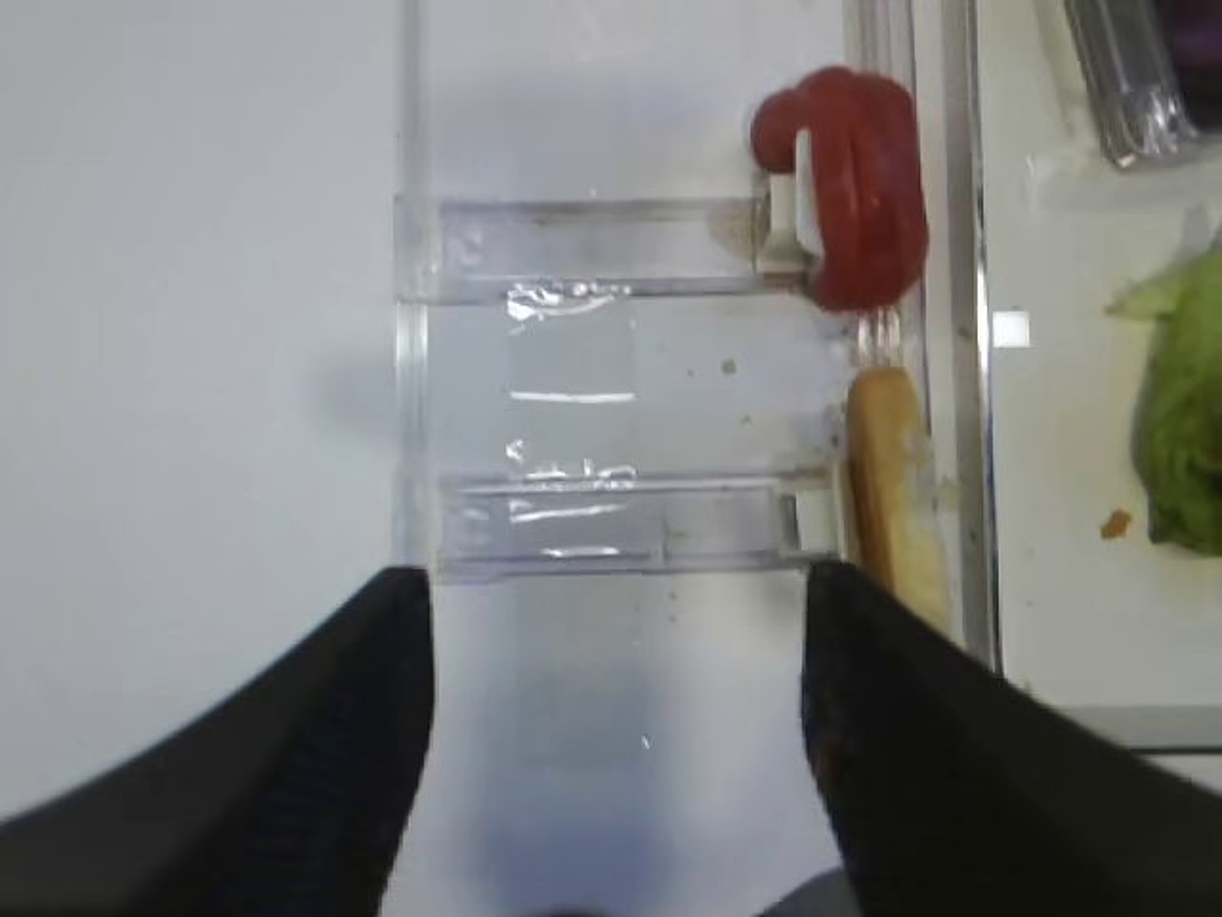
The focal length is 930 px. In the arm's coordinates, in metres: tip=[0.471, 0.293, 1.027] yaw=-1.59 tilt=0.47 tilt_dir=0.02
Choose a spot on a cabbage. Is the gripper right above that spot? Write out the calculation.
Cabbage: at (1177, 434)
Spot straight below the gripper: (623, 550)
Error right in the image ≈ 0.181 m
Error up in the image ≈ 0.037 m
Image right, in the arm's axes = (cos(yaw), sin(yaw)) = (cos(-1.59), sin(-1.59)) = (-0.019, -1.000)
Image up, in the arm's axes = (-sin(yaw), cos(yaw)) = (1.000, -0.019)
Move = error right * image right + error up * image up = 0.181 * (-0.019, -1.000) + 0.037 * (1.000, -0.019) = (0.034, -0.182) m
Target = tip + move = (0.471, 0.293) + (0.034, -0.182) = (0.505, 0.111) m
Length of the move = sqrt(0.034^2 + (-0.182)^2) = 0.185 m
Lined up (within 0.02 m)? 0.185 >= 0.02, so no
